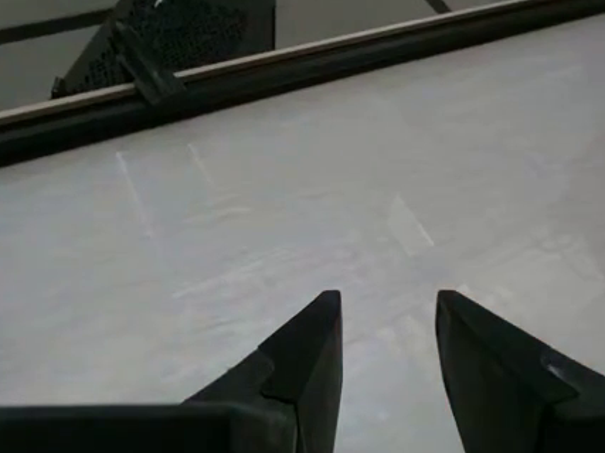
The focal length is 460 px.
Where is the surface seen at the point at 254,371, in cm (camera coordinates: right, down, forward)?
(-0.7, 2.2, 6.9)

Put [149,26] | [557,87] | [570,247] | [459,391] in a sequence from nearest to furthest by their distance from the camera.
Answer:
1. [459,391]
2. [570,247]
3. [557,87]
4. [149,26]

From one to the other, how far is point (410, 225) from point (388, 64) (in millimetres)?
170

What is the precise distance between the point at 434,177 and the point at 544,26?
0.871ft

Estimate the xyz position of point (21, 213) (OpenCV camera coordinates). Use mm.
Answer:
(-169, -8, 293)

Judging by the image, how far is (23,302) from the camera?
0.262 metres

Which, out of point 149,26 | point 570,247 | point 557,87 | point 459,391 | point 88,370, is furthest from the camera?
point 149,26

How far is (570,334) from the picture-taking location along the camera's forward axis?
0.269m

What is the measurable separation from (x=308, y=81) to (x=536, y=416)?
34.9 cm

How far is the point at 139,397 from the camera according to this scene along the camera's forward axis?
23.7 cm

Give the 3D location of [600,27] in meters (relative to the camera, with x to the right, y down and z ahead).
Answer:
(0.329, -0.221, 0.477)

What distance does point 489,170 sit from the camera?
342mm

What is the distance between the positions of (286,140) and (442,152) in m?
0.120

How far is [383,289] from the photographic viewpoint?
0.916 ft

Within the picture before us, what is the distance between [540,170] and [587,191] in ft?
0.129

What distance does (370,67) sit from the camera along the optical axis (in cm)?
39.4

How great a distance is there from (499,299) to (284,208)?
151mm

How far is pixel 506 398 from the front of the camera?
0.216ft

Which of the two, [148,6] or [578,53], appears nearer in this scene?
[578,53]

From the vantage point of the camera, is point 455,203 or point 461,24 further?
point 461,24

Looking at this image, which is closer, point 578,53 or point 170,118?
point 170,118

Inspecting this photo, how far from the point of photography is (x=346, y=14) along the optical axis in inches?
59.15

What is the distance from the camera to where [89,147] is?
0.324m
